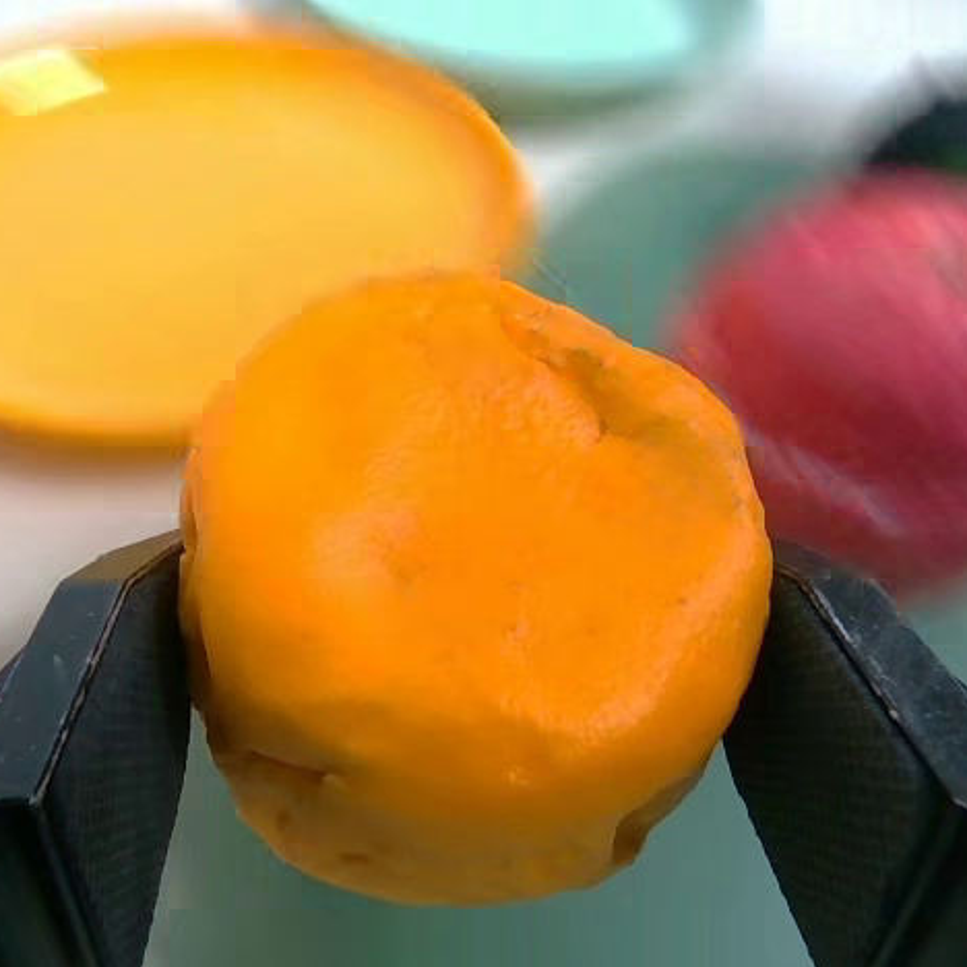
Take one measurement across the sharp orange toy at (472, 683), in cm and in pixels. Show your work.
Actual size ≈ 6.7 cm
Endpoints: (464, 906), (487, 276)
Apparent size = √((487 - 464)² + (906 - 276)²) = 630 px
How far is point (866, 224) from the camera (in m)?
0.138
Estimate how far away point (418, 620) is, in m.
0.071
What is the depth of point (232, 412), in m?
0.082
